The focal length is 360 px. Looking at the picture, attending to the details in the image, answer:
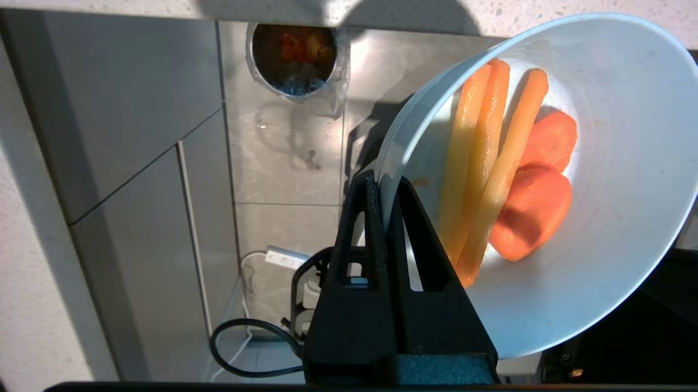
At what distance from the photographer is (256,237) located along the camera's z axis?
1329mm

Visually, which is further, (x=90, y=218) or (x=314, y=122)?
(x=314, y=122)

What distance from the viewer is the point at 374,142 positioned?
3.837 feet

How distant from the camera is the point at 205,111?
86.4cm

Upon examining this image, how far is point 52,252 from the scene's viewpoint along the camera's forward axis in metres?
0.365

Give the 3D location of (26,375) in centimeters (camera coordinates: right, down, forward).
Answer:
(-39.0, 20.9, 42.7)

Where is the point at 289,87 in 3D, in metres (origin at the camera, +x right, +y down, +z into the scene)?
(-0.141, -0.272, 0.835)

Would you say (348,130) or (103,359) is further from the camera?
(348,130)

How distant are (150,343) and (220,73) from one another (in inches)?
29.69

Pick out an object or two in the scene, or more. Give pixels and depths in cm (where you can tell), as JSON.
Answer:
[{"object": "scraps", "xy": [491, 164]}, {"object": "pale-blue dish", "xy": [627, 164]}, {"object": "bag-lined trash bin", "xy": [296, 57], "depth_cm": 97.2}]

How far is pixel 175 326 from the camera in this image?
73.9cm

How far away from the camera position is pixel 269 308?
1.507 m

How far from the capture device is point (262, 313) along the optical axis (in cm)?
151.4

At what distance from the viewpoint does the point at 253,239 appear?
1.334 metres

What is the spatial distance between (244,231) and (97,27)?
0.939 meters

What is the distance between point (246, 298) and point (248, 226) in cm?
35.7

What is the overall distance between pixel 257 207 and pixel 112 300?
0.773 meters

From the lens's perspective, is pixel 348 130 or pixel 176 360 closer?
pixel 176 360
